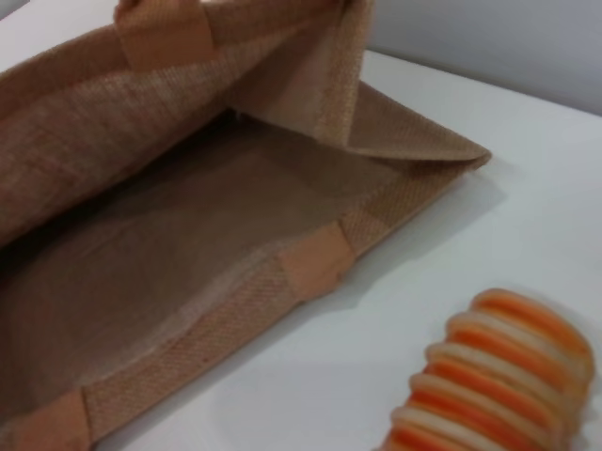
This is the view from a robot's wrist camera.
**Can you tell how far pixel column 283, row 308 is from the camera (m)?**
0.286 m

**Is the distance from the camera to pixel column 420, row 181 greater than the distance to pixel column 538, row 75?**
No

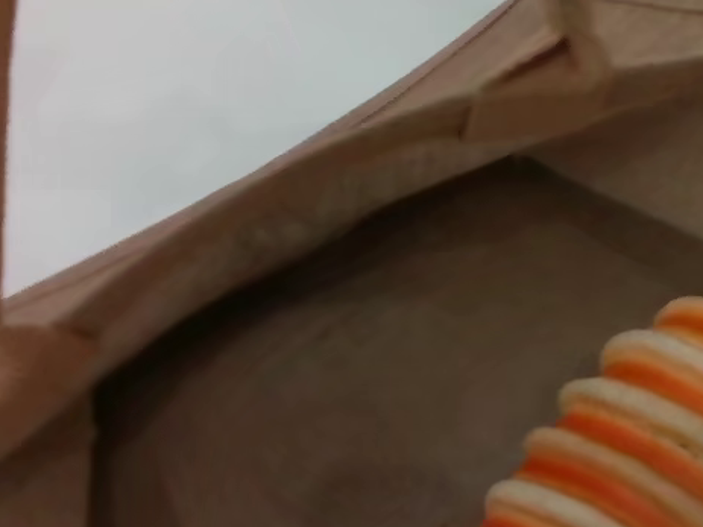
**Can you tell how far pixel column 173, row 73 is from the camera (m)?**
0.587 m

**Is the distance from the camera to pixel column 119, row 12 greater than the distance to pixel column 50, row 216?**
Yes

